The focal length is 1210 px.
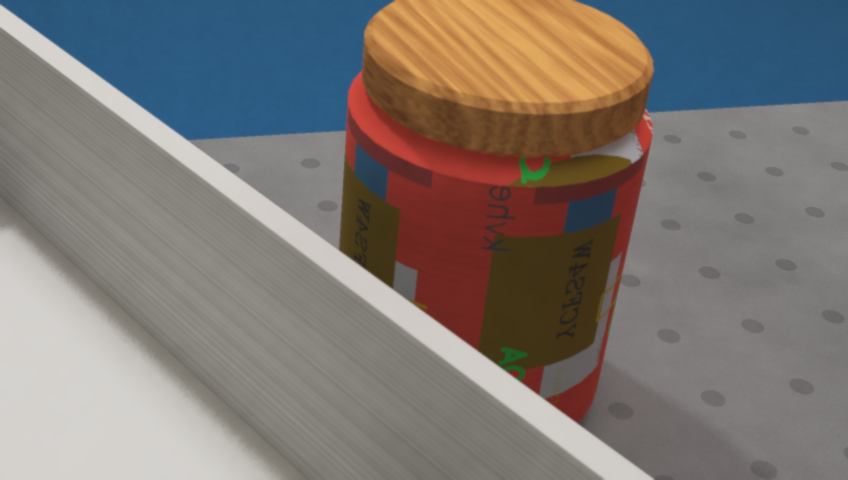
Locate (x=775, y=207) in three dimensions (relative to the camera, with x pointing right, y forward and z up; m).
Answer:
(0.140, 0.480, 0.013)

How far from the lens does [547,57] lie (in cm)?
30.6

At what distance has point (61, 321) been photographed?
1.235ft

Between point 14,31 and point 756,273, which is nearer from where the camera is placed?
point 14,31

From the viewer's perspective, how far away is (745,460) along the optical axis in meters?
0.356

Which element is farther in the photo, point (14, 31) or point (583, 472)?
point (14, 31)

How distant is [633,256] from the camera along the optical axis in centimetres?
44.1

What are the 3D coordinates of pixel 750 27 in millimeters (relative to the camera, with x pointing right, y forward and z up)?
(684, 2523, 445)

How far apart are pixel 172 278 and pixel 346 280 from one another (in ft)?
0.279

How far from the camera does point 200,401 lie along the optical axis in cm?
35.1

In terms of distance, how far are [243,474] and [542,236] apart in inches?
4.17

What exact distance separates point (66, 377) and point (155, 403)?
0.029 metres

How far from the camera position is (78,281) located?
394mm

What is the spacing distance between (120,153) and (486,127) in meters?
0.120

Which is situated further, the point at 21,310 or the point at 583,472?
the point at 21,310

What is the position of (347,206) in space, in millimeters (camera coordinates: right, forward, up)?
(-21, 327, 9)

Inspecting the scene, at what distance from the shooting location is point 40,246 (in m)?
0.409

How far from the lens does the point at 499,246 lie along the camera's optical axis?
0.984ft

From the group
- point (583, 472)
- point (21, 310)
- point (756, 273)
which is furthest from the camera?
point (756, 273)

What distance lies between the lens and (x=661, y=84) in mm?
2253

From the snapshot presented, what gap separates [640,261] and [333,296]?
0.594 ft

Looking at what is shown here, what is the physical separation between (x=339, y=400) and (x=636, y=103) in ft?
0.344

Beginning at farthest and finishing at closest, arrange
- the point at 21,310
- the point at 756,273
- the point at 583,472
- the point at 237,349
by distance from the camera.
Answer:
the point at 756,273 → the point at 21,310 → the point at 237,349 → the point at 583,472
